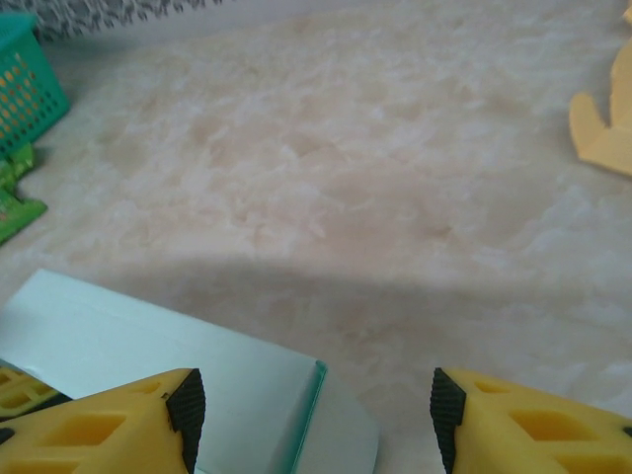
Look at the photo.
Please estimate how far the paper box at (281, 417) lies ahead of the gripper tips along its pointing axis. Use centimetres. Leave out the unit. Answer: 0.6
